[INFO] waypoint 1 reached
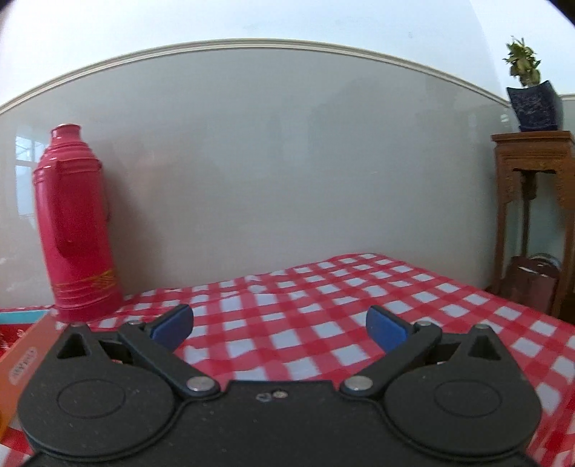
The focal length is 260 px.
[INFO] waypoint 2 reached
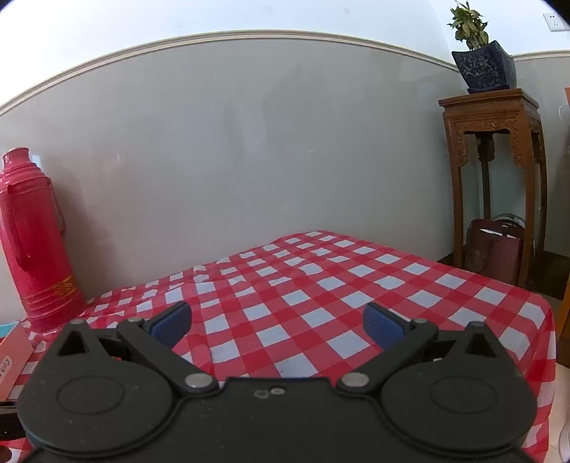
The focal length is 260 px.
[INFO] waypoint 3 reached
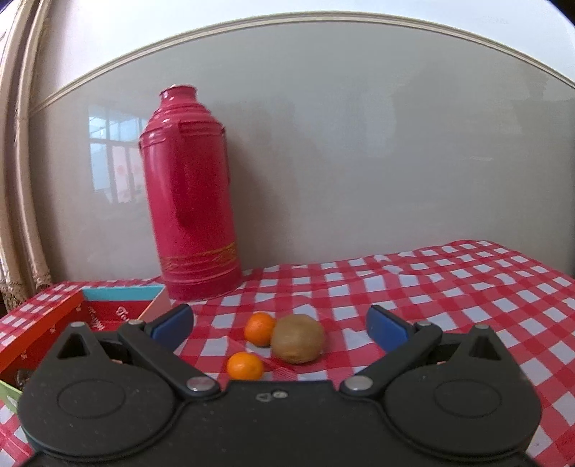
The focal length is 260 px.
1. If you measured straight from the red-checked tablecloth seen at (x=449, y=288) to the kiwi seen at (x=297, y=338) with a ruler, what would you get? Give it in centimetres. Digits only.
25.3
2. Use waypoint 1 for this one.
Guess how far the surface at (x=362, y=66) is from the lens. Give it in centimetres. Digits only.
56.9
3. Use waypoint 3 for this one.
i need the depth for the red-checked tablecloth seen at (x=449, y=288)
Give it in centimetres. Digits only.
33.3
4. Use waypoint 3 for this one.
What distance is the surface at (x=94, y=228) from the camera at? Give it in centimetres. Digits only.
54.8
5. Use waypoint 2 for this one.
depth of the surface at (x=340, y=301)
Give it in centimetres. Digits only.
30.9
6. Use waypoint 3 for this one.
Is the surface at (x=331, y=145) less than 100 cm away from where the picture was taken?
yes
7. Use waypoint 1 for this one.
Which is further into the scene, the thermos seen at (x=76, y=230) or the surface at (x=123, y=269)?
surface at (x=123, y=269)
